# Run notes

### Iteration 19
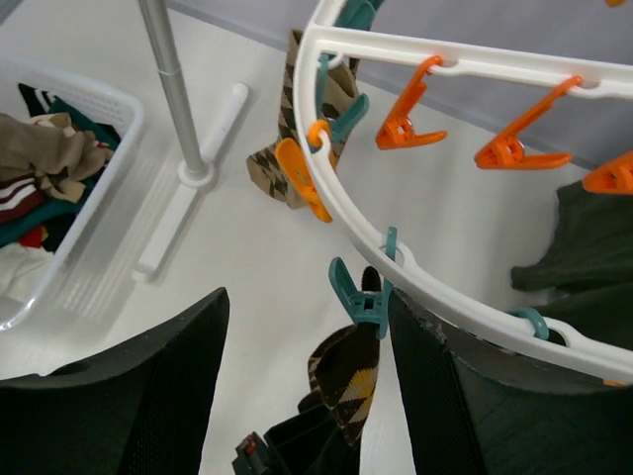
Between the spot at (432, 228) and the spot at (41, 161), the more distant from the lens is the spot at (432, 228).
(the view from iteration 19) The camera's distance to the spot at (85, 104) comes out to 56.3 cm.
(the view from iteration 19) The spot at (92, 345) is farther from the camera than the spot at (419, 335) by 41.9 cm.

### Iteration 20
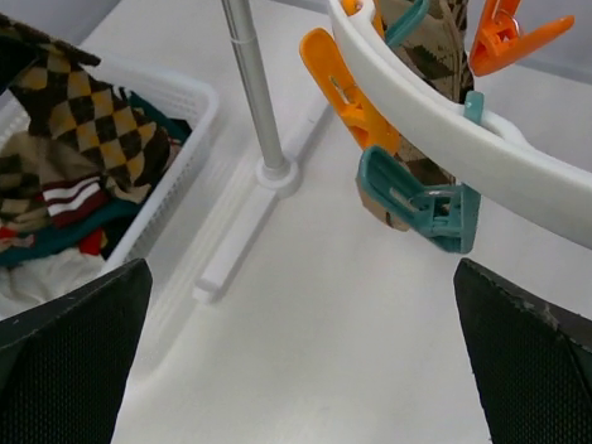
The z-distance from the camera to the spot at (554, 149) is 61.8 cm.
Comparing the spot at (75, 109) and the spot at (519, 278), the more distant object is the spot at (519, 278).
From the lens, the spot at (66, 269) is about 59.9 cm away.

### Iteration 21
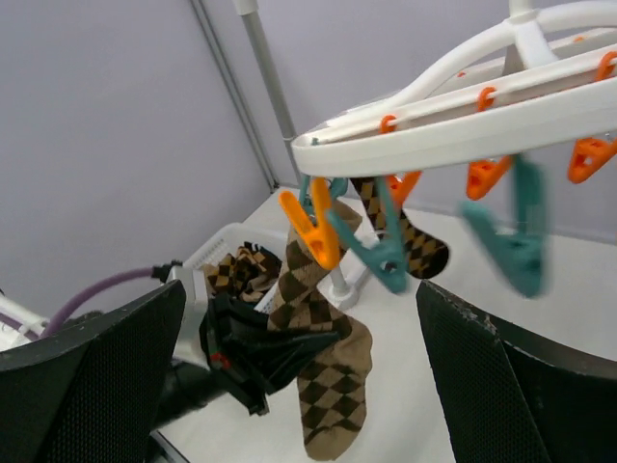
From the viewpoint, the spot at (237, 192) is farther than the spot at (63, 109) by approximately 40.0 cm.
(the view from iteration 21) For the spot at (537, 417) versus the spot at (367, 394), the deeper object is the spot at (367, 394).
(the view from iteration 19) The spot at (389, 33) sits 64.9 cm from the camera.
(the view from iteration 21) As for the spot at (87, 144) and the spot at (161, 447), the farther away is the spot at (87, 144).
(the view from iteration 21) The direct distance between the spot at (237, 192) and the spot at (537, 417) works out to 113.8 cm.
